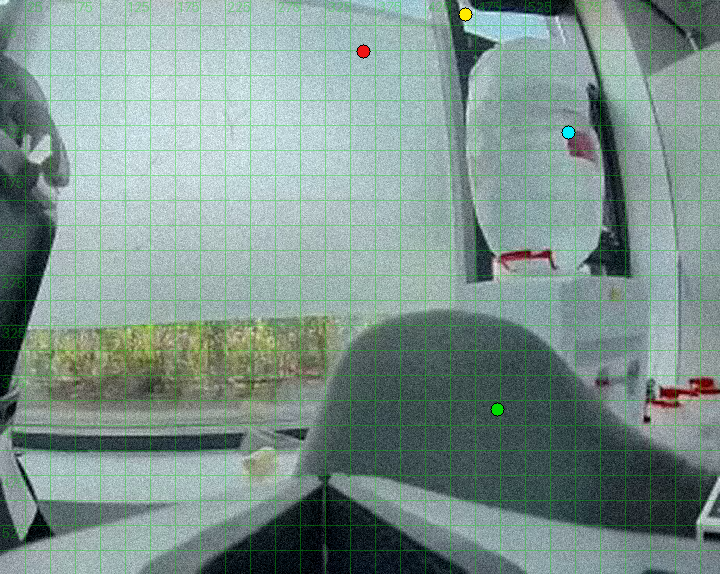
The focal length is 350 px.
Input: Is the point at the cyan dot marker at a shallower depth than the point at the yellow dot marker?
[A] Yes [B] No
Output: [A] Yes
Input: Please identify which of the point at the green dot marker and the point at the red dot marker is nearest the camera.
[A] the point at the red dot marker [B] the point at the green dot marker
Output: [B] the point at the green dot marker
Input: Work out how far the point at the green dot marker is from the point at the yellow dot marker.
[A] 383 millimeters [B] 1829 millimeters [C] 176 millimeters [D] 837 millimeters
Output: [B] 1829 millimeters
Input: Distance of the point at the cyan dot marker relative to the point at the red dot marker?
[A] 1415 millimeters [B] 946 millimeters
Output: [B] 946 millimeters
